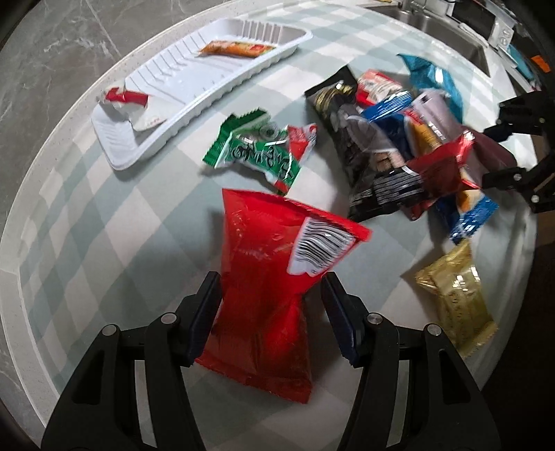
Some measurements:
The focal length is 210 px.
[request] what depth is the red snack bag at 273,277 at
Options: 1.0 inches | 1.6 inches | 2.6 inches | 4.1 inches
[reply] 4.1 inches
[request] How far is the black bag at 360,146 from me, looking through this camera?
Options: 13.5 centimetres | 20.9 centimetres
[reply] 13.5 centimetres
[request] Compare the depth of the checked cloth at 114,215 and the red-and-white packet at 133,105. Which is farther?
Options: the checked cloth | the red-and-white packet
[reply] the red-and-white packet
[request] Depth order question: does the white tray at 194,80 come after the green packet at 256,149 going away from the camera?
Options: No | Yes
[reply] Yes
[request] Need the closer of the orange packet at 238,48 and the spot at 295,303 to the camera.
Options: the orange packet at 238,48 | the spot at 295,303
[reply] the spot at 295,303
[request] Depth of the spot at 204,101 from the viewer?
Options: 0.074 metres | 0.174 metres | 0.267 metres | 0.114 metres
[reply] 0.174 metres
